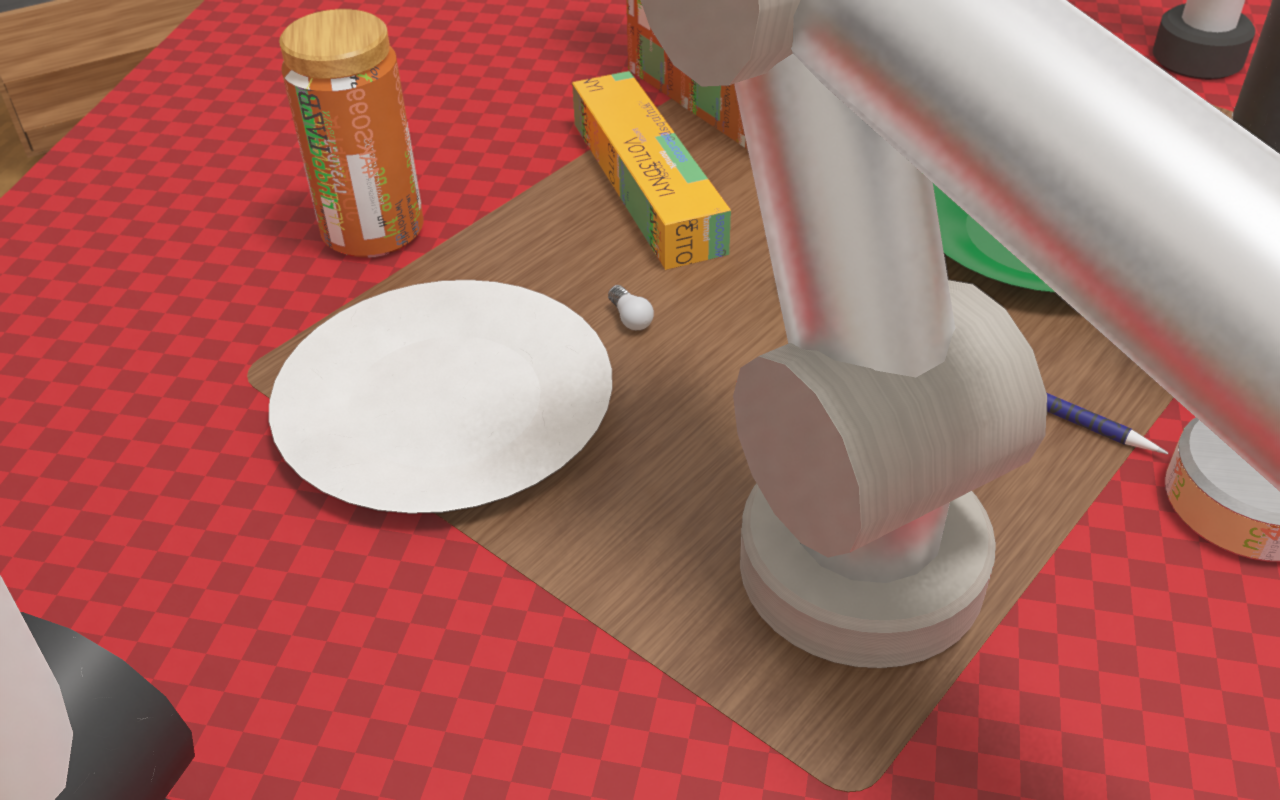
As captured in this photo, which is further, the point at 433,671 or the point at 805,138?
the point at 433,671

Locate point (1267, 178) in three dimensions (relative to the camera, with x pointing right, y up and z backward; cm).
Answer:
(17.6, 6.2, -34.7)

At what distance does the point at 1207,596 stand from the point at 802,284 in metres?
0.278

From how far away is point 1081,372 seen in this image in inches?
28.72

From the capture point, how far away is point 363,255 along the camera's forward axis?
819 mm

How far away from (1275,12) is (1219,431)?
33.2 centimetres

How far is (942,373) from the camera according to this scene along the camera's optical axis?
511mm

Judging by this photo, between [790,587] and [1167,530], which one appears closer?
[790,587]

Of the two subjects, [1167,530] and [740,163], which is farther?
[740,163]

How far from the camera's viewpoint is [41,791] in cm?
37.2

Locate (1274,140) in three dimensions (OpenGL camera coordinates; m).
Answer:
(0.311, 0.127, -0.607)

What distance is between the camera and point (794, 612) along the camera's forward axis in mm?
573

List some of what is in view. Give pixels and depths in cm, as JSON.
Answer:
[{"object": "bulb", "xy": [631, 308], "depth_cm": 75.2}, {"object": "box", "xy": [651, 171], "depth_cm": 82.8}]

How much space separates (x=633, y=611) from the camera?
0.609 meters

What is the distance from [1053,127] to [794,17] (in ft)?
0.368

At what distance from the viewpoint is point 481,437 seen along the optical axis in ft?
2.277

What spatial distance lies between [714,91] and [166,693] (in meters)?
0.569

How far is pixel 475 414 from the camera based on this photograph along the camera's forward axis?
70.8cm
